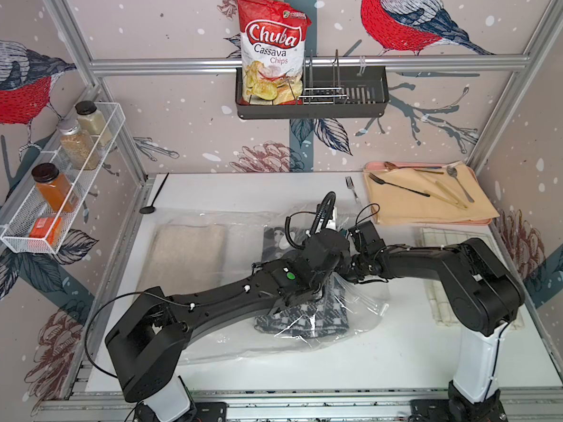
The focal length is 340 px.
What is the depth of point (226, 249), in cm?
103.2
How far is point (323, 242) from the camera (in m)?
0.601
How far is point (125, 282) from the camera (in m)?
0.974
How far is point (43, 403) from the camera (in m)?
0.785
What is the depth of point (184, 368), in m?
0.816
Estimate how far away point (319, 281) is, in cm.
63.3
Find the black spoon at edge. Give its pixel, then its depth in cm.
(149, 209), 114.1 cm
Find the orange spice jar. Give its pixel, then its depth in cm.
(54, 190), 68.2 cm
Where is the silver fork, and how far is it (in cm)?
(349, 183), 120.5 cm
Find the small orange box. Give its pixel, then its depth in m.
(51, 226), 0.652 m
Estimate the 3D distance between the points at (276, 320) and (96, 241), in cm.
59.0
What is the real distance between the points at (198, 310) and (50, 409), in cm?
60.7
